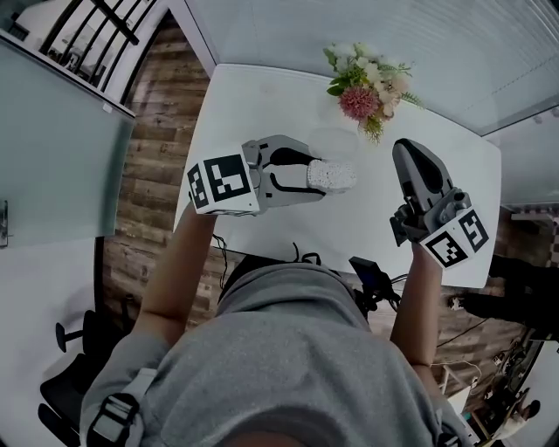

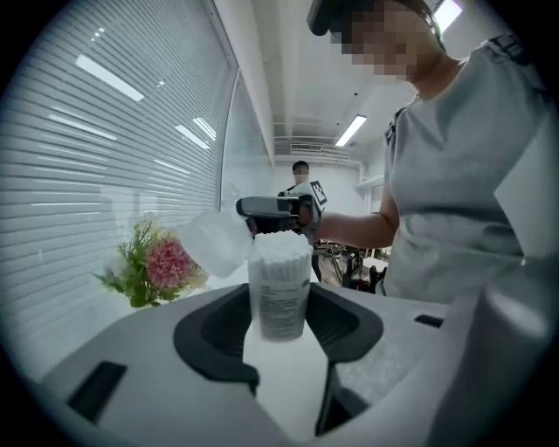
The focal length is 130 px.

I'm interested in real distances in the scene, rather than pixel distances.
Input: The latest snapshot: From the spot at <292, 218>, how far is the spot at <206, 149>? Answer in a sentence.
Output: The distance from the spot at <292, 218> to the spot at <206, 149> is 26.0 inches.
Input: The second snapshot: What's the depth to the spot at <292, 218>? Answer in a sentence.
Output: Along the camera's viewing axis, the spot at <292, 218> is 9.5 inches out.
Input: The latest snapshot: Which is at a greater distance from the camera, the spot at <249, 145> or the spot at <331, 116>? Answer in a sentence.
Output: Of the spot at <249, 145> and the spot at <331, 116>, the more remote from the camera is the spot at <331, 116>.
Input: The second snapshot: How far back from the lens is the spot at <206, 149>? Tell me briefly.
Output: The depth at the spot at <206, 149> is 23.4 inches.
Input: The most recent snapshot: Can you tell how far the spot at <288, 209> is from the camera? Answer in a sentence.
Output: The spot at <288, 209> has a depth from the camera of 8.3 inches.
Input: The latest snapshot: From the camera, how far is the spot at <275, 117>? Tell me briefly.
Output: The depth of the spot at <275, 117> is 105.8 inches.
